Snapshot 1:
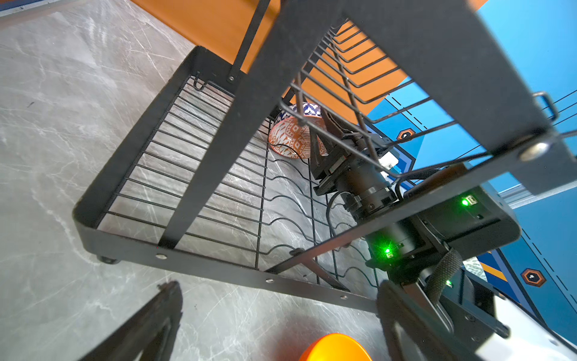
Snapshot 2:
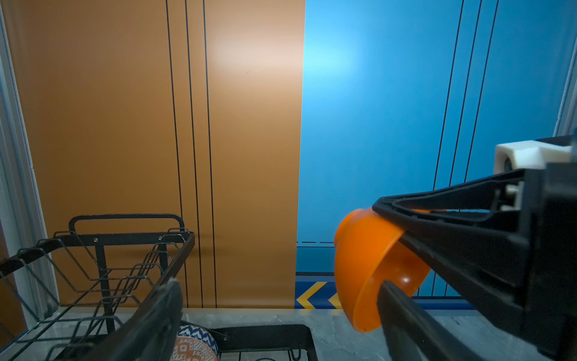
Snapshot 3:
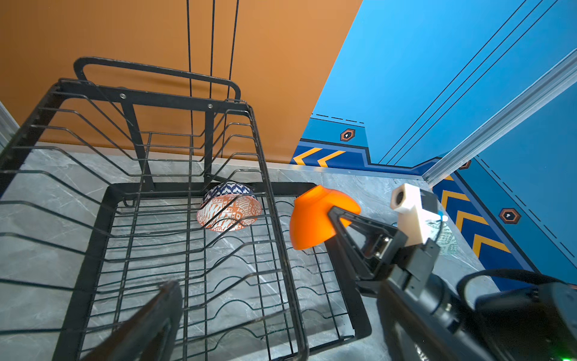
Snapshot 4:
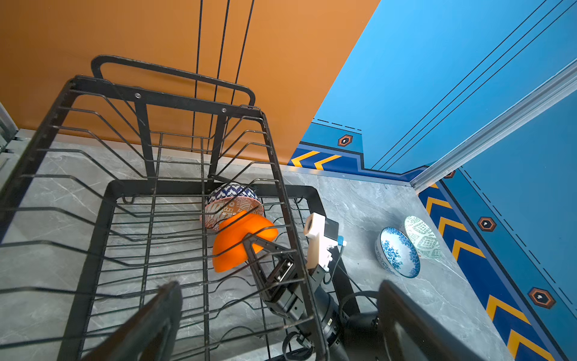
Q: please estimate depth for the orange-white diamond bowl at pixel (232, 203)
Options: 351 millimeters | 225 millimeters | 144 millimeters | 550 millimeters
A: 351 millimeters
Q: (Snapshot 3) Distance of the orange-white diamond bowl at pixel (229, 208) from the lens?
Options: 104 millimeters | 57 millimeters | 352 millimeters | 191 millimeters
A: 352 millimeters
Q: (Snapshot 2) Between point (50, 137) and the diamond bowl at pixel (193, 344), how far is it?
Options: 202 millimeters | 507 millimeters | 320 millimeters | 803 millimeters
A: 507 millimeters
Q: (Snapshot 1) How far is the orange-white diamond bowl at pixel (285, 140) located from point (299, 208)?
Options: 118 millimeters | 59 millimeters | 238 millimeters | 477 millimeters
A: 118 millimeters
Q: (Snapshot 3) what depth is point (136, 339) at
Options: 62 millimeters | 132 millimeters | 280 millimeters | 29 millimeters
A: 62 millimeters
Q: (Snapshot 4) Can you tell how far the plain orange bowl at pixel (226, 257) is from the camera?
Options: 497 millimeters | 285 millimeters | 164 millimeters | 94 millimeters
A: 285 millimeters
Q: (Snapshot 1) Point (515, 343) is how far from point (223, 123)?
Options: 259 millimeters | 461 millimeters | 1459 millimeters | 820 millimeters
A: 259 millimeters
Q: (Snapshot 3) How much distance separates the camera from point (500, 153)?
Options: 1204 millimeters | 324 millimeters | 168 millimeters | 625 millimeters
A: 625 millimeters
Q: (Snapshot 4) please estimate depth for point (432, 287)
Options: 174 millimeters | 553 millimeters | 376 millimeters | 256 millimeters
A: 553 millimeters
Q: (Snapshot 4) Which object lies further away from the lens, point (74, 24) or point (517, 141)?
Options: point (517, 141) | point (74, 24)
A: point (517, 141)
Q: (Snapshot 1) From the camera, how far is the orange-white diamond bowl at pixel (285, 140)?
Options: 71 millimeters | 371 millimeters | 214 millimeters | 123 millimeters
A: 371 millimeters
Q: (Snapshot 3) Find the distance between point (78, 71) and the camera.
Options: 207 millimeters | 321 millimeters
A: 207 millimeters
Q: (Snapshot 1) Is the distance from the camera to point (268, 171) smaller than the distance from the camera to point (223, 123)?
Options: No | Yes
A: No
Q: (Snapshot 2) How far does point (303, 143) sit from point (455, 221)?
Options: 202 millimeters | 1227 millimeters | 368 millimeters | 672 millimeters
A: 368 millimeters
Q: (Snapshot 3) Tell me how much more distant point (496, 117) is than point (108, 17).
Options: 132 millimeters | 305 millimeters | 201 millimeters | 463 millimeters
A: 305 millimeters
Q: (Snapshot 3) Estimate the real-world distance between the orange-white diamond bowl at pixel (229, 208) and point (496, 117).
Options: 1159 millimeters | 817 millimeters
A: 817 millimeters
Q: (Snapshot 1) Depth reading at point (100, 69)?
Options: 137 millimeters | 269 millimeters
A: 269 millimeters
